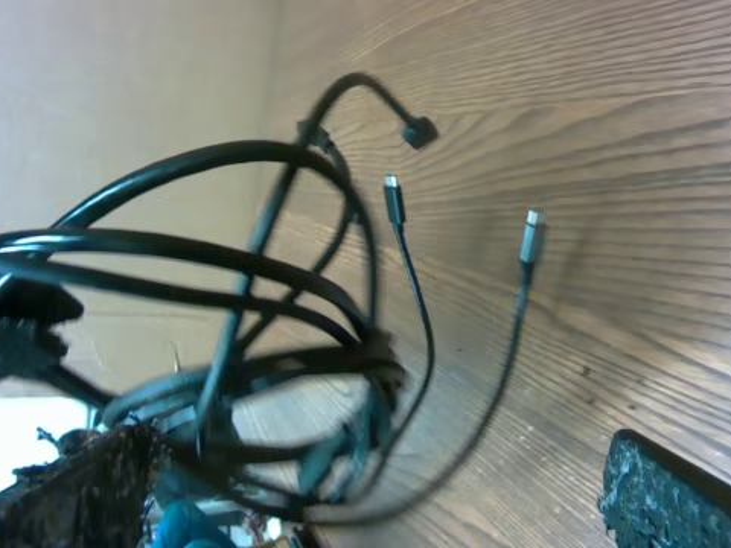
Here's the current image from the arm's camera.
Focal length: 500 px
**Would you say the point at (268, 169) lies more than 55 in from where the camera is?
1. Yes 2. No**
2. No

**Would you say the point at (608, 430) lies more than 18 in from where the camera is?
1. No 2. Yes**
1. No

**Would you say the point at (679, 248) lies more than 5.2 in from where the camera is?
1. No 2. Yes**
2. Yes

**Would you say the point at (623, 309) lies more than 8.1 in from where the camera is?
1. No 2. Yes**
2. Yes

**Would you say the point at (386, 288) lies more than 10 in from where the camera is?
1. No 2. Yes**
2. Yes

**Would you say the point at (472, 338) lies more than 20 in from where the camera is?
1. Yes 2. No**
2. No

